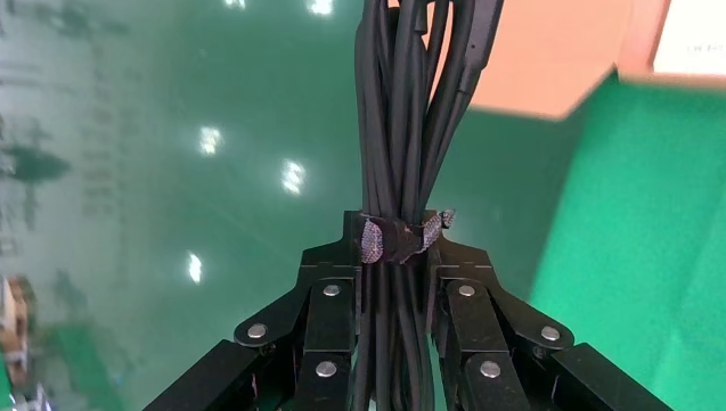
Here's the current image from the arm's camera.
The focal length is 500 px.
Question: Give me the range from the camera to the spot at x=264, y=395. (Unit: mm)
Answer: Maybe 103 millimeters.

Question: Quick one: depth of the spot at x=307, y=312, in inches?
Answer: I'd estimate 5 inches.

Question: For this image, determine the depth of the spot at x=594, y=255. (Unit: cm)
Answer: Roughly 39 centimeters from the viewpoint.

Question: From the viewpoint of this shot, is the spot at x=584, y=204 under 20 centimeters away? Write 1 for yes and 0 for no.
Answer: 0

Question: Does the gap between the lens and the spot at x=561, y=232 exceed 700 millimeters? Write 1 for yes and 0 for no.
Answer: 0

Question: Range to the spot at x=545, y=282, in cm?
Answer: Somewhere near 42 centimeters.

